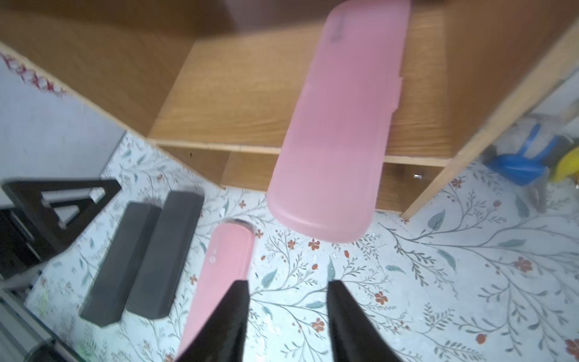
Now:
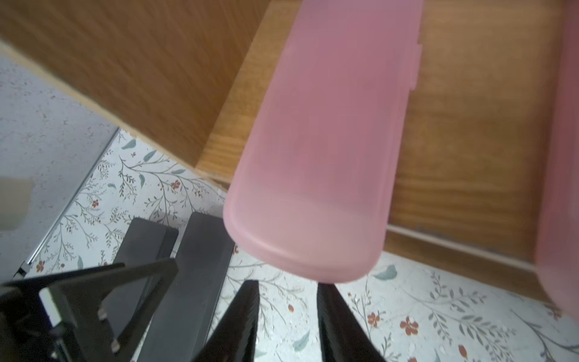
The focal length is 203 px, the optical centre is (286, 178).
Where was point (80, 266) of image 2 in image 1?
[92, 246]
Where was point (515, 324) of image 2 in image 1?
[380, 231]
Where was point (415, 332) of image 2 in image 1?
[317, 247]
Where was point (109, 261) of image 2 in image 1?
[112, 237]
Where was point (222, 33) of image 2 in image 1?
[155, 65]
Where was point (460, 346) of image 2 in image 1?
[345, 251]
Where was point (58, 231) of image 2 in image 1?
hidden
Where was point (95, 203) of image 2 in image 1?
hidden
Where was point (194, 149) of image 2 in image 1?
[143, 126]
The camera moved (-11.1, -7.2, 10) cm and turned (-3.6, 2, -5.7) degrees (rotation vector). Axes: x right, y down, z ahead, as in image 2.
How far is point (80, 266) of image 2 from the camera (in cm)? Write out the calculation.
Same point in image 1: (92, 246)
Lens distortion: small, but non-square pixels can throw off triangulation
Depth ≈ 33.6 cm
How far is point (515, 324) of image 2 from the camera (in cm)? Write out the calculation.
Same point in image 1: (380, 231)
Lens distortion: small, but non-square pixels can throw off triangulation
Depth ≈ 20.4 cm
